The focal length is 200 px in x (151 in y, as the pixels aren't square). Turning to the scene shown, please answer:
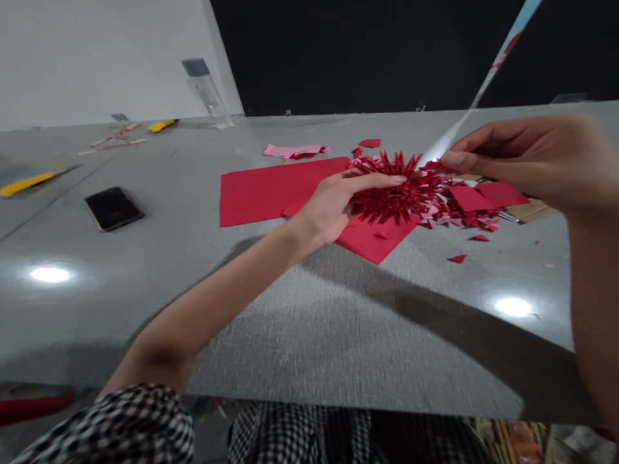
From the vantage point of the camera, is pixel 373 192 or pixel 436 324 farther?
pixel 436 324

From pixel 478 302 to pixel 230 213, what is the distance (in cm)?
43.5

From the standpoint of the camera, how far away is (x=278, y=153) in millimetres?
530

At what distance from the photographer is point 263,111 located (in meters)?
0.708

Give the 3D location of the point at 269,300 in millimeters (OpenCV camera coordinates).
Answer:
(-56, 126, 280)

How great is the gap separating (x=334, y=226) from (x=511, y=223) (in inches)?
13.73

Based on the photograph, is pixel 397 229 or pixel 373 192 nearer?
pixel 373 192

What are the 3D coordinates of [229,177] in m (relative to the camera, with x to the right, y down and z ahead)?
(-0.190, -0.170, 0.486)

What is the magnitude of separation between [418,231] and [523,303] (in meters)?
0.177

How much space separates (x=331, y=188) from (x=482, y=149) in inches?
5.48

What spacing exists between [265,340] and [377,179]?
0.890 feet

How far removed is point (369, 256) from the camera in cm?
31.3

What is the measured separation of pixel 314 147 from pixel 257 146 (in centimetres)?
16.6

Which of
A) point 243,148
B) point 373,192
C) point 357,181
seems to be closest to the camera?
point 357,181

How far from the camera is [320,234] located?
0.187 metres

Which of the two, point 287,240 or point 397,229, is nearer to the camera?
point 287,240

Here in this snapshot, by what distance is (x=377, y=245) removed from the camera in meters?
0.324

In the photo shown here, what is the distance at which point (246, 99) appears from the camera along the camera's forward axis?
2.258 ft

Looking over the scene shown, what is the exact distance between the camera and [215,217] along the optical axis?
0.403m

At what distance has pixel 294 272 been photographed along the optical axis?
0.306 metres

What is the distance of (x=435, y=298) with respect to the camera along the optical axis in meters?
0.264

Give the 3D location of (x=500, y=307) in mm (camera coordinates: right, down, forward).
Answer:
(246, 128, 253)

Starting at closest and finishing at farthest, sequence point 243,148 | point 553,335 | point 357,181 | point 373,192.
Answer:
1. point 357,181
2. point 373,192
3. point 553,335
4. point 243,148
